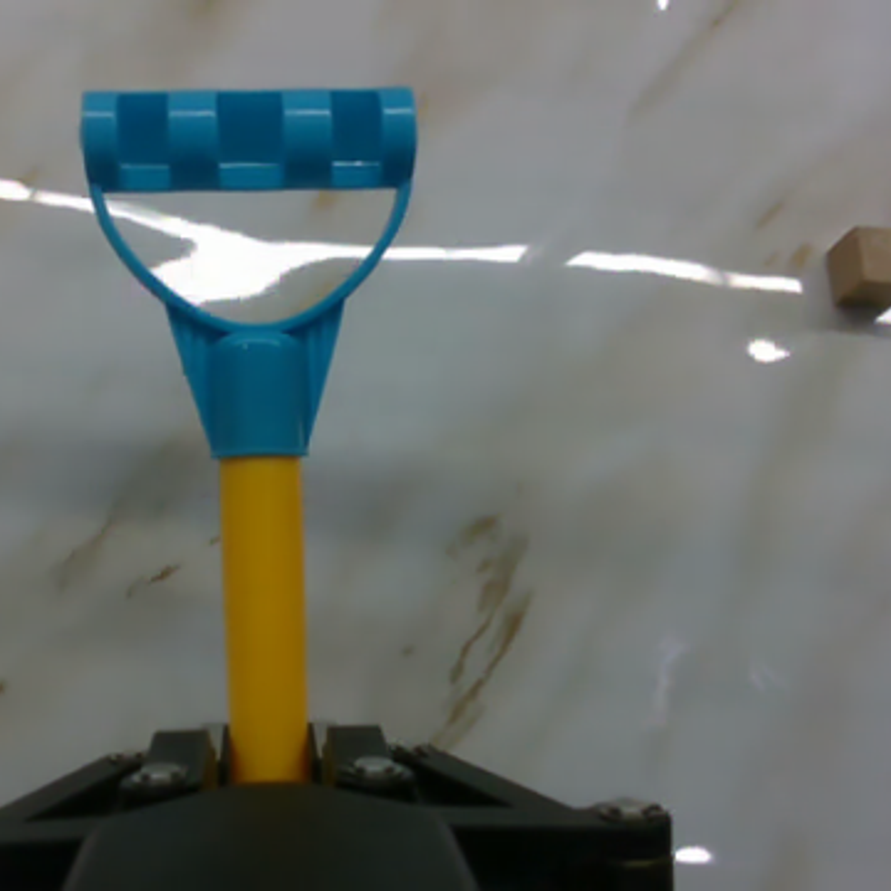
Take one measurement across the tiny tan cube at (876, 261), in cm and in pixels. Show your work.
True size ≈ 2.5 cm
Edge pixels: (876, 228), (876, 308)
Size in pixels = 308 − 228 = 80 px
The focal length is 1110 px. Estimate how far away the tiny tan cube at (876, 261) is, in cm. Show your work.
Depth = focal length × true size / size in pixels = 1110 × 2.5 / 80 = 34.7 cm
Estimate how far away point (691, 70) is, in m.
0.388
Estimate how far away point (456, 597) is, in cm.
32.5
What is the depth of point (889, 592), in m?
0.333
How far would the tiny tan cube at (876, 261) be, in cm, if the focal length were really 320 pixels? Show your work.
Depth = focal length × true size / size in pixels = 320 × 2.5 / 80 = 10.0 cm
